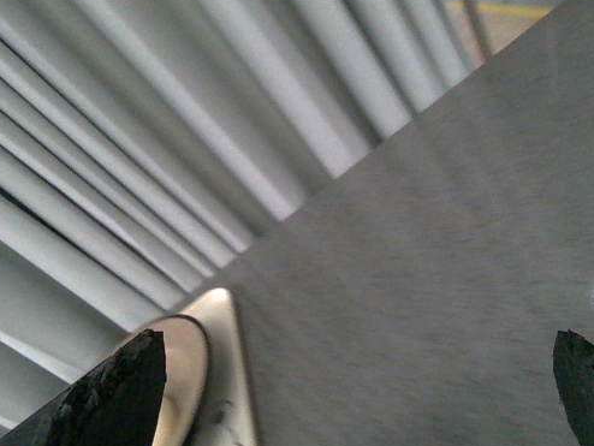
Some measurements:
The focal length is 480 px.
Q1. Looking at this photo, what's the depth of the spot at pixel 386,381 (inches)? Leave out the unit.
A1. 12.9

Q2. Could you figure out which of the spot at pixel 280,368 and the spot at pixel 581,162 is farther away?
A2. spot at pixel 280,368

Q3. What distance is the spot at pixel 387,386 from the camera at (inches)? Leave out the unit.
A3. 12.8

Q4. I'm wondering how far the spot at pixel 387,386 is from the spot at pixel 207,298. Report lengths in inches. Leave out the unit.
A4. 10.9

